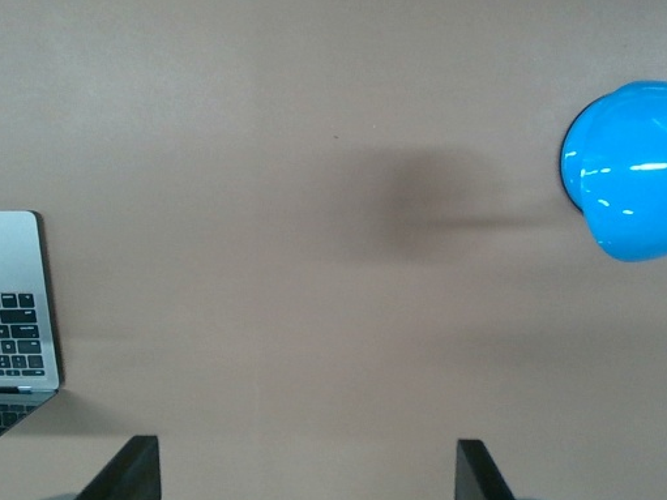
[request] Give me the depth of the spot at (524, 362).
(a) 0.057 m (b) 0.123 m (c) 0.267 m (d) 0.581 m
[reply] d
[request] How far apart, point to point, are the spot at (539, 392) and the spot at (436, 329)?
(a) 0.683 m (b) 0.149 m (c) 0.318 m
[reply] b
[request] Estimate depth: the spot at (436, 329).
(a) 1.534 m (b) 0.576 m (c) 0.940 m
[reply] b
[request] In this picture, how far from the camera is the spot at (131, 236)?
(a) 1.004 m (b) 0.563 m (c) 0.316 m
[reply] b
